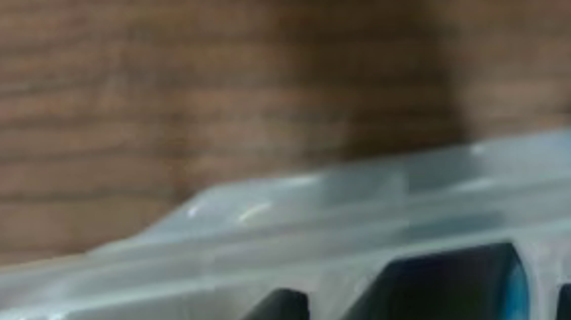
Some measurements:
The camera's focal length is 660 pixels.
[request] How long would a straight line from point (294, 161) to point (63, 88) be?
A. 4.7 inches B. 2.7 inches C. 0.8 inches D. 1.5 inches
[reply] B. 2.7 inches
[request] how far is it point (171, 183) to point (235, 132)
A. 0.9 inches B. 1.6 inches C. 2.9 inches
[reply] A. 0.9 inches
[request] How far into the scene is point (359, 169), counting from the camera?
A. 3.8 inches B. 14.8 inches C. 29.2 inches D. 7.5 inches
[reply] D. 7.5 inches
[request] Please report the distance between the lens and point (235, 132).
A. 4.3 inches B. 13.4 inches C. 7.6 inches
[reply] C. 7.6 inches
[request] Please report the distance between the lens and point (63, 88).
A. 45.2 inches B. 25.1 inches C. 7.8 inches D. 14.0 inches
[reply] C. 7.8 inches
